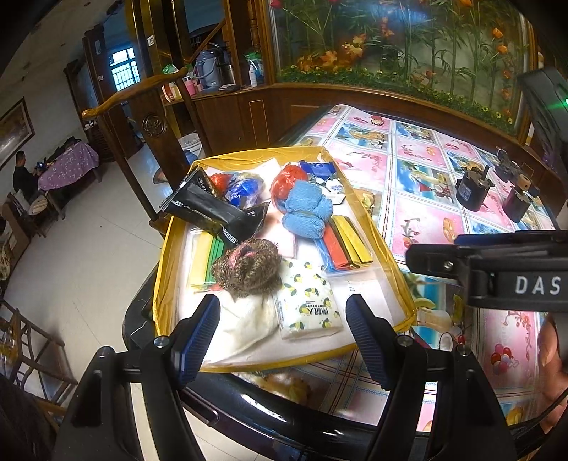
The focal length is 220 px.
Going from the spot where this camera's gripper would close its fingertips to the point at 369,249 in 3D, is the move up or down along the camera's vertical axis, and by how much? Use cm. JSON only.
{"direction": "up", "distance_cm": 2.3}

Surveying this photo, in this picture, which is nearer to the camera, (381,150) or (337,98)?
(381,150)

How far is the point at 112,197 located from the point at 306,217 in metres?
2.72

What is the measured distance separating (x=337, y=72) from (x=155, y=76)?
42.40 inches

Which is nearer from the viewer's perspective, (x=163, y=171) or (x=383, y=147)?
(x=383, y=147)

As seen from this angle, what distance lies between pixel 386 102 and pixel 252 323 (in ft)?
4.62

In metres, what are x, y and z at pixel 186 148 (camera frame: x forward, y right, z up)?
(1.618, -0.822, 0.768)

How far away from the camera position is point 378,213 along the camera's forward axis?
302 mm

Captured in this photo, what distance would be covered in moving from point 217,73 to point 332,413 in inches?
72.40

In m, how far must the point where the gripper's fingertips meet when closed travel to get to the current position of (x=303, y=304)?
0.05

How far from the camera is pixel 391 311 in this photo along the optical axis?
0.20 meters

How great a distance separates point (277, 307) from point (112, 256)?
1773 millimetres

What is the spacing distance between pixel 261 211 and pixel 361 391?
0.21 metres

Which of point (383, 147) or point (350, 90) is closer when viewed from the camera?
point (383, 147)

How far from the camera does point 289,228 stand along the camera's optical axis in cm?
24.2

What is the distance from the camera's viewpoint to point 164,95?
143.8 cm

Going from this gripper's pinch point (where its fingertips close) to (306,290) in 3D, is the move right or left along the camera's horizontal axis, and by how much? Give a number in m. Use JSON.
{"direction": "right", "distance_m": 0.020}

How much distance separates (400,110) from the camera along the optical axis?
1025mm

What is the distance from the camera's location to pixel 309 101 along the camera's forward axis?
1253 mm

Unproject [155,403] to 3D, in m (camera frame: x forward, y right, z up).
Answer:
(0.043, -0.038, -0.050)

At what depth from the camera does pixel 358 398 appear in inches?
5.91

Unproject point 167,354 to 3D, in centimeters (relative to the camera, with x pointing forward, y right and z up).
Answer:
(6.8, -4.5, -4.5)

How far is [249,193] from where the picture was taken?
0.938 feet

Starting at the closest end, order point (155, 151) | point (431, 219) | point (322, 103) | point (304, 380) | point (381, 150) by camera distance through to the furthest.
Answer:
point (304, 380)
point (431, 219)
point (381, 150)
point (155, 151)
point (322, 103)

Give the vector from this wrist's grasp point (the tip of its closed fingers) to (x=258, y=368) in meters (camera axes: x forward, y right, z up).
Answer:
(0.015, -0.019, -0.065)

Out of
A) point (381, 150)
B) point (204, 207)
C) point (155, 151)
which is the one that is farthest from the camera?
point (155, 151)

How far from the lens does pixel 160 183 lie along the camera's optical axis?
196.2cm
